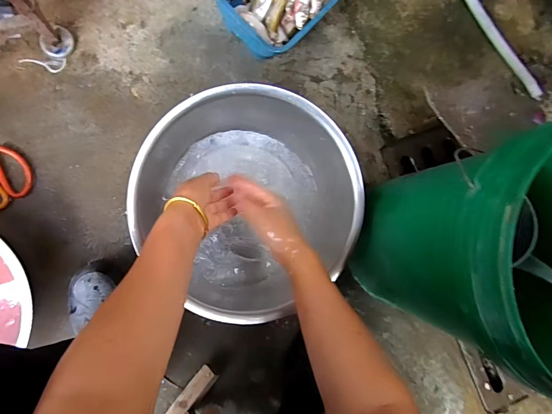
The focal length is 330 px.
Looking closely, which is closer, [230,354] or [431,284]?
[431,284]

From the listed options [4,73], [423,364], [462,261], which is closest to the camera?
[462,261]

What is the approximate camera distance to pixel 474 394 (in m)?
0.750

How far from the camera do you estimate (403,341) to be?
2.372ft

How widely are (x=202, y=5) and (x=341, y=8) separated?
0.906 ft

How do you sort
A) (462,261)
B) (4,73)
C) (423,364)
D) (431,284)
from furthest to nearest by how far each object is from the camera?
(423,364) > (4,73) > (431,284) > (462,261)

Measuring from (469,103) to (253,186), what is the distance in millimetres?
545

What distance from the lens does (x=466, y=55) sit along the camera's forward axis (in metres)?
0.748

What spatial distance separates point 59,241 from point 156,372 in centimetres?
40.4

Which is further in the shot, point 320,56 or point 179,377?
point 320,56

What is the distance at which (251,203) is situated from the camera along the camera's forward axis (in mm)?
478

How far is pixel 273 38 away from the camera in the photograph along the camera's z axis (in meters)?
0.615

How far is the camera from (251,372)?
2.134 ft

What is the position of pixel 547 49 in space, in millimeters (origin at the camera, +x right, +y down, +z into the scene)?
(580, -339, 780)

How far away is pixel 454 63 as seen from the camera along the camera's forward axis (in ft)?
2.430

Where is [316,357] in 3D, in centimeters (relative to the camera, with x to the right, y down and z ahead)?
(4.7, 18.0, 40.4)

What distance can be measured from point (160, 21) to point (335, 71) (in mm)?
355

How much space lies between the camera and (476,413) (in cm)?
74.4

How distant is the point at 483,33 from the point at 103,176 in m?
0.824

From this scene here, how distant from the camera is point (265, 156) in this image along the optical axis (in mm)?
647

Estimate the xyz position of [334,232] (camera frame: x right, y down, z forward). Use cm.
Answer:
(10.1, 4.5, 59.8)

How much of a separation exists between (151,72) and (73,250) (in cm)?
35.7

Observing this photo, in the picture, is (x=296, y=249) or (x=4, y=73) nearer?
(x=296, y=249)
